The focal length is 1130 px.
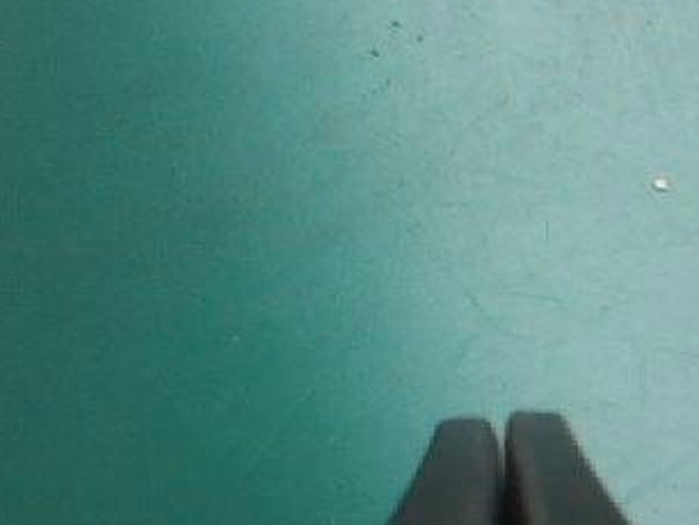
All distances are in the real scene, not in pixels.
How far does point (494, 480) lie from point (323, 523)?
0.818 ft

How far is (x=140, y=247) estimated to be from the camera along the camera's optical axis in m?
0.379

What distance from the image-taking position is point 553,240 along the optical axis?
14.04 inches

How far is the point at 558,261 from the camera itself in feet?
1.163

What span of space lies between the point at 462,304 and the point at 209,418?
0.085m

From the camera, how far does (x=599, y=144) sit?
0.364 metres

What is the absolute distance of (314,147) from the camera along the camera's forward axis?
0.380 metres

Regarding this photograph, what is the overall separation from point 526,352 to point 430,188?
0.063m

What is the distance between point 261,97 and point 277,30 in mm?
26

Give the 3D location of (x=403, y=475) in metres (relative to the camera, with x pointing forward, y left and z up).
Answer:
(0.342, -0.016, -0.064)

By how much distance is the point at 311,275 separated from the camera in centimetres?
36.6

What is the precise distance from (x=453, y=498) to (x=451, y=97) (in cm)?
29.2

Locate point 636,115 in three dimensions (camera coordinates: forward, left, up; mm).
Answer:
(365, -95, 49)

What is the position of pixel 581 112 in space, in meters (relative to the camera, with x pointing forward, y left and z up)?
(0.369, -0.077, 0.050)

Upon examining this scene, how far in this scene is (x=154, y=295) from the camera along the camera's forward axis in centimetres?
37.3

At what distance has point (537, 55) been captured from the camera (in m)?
0.378

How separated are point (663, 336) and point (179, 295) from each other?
0.154m

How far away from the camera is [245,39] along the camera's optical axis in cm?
39.7
